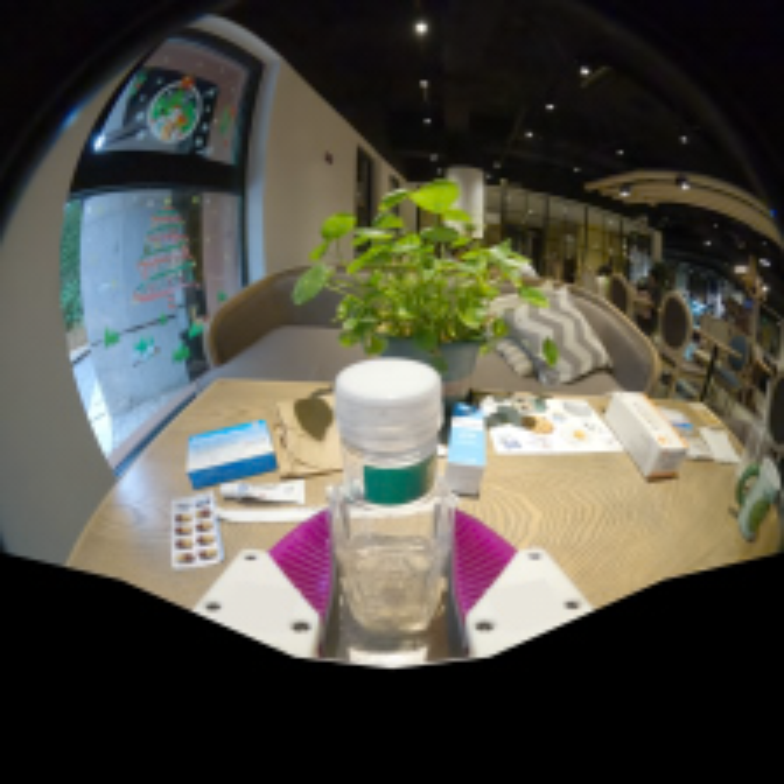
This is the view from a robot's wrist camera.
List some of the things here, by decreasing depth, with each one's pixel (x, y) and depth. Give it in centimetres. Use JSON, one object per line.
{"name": "chair", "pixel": [621, 292], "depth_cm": 213.1}
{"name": "beige sofa", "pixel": [257, 334], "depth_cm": 120.7}
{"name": "zigzag patterned pillow", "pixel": [579, 348], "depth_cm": 104.2}
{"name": "white printed paper", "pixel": [575, 425], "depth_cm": 39.7}
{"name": "brown paper bag", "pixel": [306, 428], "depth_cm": 32.8}
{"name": "green potted plant", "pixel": [428, 295], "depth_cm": 31.5}
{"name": "blue medicine box", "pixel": [246, 449], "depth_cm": 29.2}
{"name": "blue medicine box", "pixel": [467, 449], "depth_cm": 28.7}
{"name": "pill blister pack", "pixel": [194, 519], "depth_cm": 23.2}

